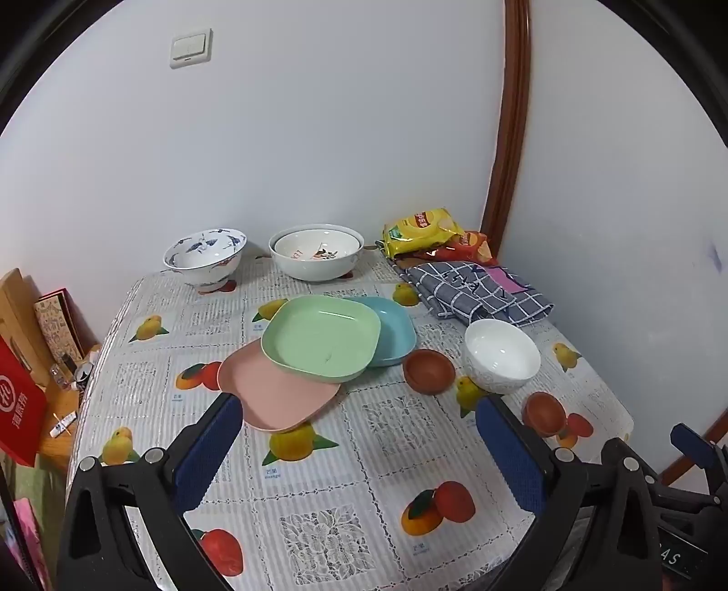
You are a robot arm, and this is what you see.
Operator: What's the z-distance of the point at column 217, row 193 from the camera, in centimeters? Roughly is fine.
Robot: 51 cm
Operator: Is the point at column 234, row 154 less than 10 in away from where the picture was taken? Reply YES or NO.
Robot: NO
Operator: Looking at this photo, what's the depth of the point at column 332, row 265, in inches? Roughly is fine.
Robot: 20 in
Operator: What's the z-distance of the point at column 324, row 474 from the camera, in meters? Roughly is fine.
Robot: 0.26 m
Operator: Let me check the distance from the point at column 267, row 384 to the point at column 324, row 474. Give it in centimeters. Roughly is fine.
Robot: 14 cm
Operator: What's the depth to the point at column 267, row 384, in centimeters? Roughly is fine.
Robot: 34 cm
